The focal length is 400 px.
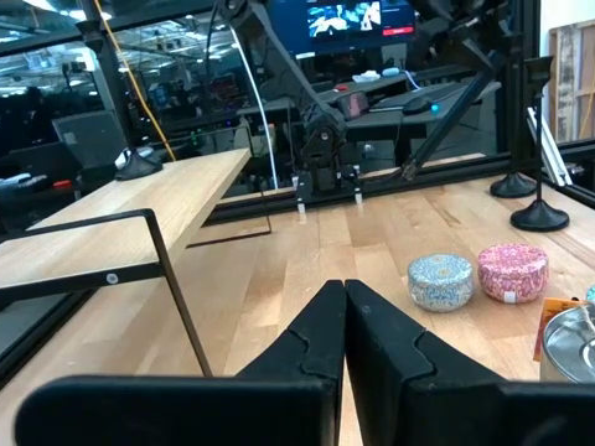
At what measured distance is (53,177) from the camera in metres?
2.221

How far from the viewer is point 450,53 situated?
576 millimetres

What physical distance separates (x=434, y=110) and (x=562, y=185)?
1.870 ft

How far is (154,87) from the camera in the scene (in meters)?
2.810

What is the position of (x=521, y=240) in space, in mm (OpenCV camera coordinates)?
(278, 22, 491)

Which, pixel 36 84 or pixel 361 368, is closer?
pixel 361 368

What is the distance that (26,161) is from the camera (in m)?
2.248

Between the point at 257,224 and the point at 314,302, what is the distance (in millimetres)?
662

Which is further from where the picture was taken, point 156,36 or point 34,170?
point 156,36

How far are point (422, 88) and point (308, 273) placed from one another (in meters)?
1.140

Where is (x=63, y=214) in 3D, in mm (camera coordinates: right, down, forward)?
(-260, -9, 448)

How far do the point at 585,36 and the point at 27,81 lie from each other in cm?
419.5

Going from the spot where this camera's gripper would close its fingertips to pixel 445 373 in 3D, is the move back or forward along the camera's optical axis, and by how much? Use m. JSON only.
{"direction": "back", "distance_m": 0.051}

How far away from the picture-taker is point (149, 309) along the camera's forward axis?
520 millimetres

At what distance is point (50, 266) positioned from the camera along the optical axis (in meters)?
0.294

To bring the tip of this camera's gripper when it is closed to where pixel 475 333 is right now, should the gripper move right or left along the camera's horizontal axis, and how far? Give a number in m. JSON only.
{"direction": "right", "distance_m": 0.147}

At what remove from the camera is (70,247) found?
330 millimetres

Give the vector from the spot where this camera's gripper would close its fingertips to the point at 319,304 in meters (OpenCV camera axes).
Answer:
(-0.007, -0.003, -0.022)

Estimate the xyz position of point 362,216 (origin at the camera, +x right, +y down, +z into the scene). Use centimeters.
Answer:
(11.0, -1.1, 67.9)

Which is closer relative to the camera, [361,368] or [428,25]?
[361,368]

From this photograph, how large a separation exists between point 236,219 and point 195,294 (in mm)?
279

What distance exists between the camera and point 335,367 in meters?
0.061

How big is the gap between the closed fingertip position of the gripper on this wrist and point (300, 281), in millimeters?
404

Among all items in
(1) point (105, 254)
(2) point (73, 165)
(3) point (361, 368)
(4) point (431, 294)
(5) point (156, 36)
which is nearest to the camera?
(3) point (361, 368)

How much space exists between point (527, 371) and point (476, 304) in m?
0.095

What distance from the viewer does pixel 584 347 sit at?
0.199 m

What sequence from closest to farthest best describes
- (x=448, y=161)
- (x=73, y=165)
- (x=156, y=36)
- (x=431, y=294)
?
(x=431, y=294)
(x=448, y=161)
(x=73, y=165)
(x=156, y=36)
